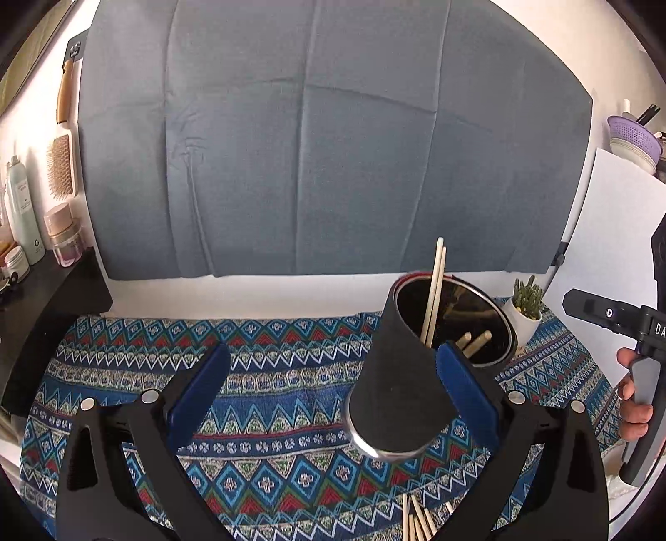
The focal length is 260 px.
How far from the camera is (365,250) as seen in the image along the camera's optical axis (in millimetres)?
441

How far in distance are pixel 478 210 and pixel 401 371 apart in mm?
419

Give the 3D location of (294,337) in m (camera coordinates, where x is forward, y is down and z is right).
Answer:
(0.330, 0.087, -0.050)

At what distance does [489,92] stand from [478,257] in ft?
1.169

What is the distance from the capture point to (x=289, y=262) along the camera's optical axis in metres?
0.427

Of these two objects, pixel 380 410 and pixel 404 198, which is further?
pixel 404 198

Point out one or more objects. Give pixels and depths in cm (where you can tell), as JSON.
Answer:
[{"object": "grey cloth", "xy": [316, 146], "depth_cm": 32.6}, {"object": "black cylindrical holder", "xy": [396, 391], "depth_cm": 16.2}, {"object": "hairbrush", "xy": [63, 167]}]

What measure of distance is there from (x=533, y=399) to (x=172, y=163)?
63.8cm

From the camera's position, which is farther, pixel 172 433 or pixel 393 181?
pixel 393 181

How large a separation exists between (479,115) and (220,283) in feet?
1.778

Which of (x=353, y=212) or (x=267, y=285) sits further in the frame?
(x=267, y=285)

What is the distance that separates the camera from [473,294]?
19.9 cm

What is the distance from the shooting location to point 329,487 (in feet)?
0.575

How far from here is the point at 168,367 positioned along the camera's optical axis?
0.254 meters

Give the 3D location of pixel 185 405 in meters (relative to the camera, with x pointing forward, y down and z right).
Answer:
(0.066, 0.044, -0.048)

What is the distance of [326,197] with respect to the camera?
372 millimetres

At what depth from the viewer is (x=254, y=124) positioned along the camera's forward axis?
291 mm

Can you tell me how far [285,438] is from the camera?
21.7 centimetres
